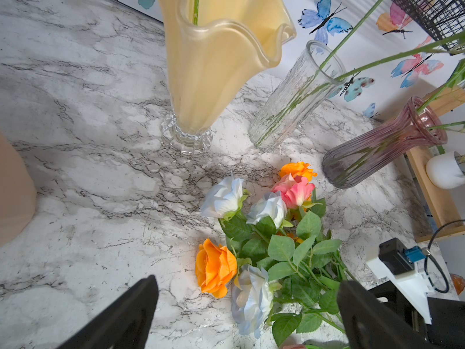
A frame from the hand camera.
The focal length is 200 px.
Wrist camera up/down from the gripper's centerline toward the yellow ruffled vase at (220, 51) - Up.
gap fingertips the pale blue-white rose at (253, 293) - 19 cm.
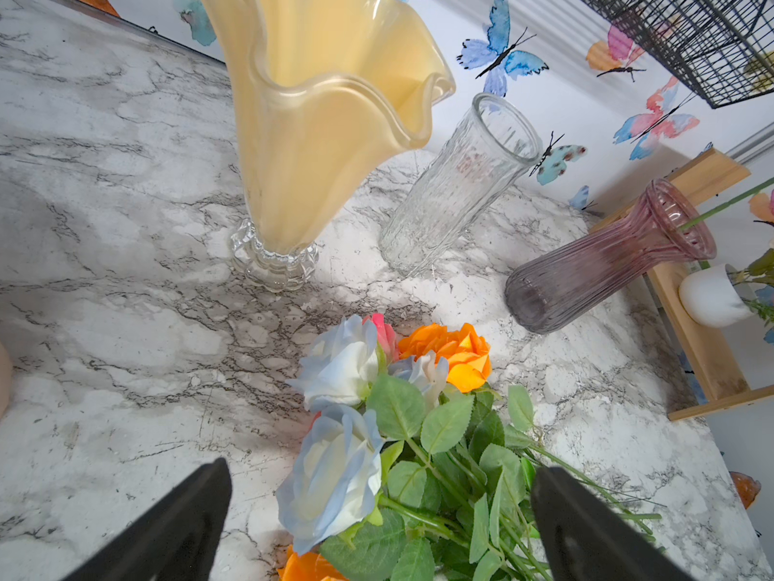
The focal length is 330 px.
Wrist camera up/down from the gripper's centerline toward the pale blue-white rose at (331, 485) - Down.
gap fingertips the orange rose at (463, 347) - 21 cm.
